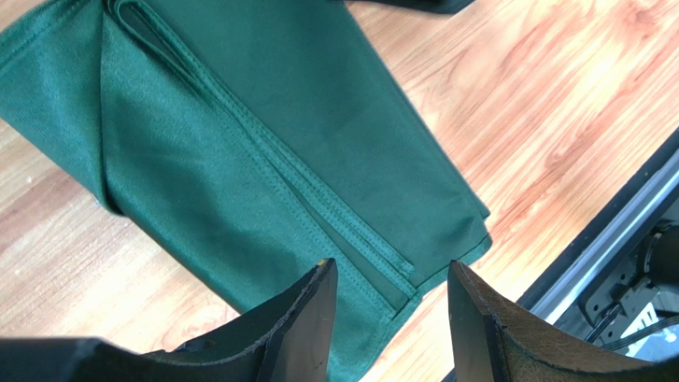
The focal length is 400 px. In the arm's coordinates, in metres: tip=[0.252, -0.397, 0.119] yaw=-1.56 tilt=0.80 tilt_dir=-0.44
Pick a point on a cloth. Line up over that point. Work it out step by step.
Cloth: at (216, 105)
Spot straight below the gripper: (319, 221)
Gap right in the image ≈ -0.054 m
Gap up in the image ≈ 0.066 m
Image right, in the arm's axes = (cos(yaw), sin(yaw)) = (cos(-1.56), sin(-1.56)) = (0.011, -1.000)
Image up, in the arm's axes = (-sin(yaw), cos(yaw)) = (1.000, 0.011)
Move = gap right × image right + gap up × image up = -0.054 × (0.011, -1.000) + 0.066 × (1.000, 0.011) = (0.065, 0.055) m
Target = tip + move = (0.252, -0.397) + (0.065, 0.055) = (0.317, -0.342) m
Length of the move = √(0.065² + 0.055²) = 0.085 m
Lined up to begin with (within 0.02 m)? 0.085 ≥ 0.02, so no
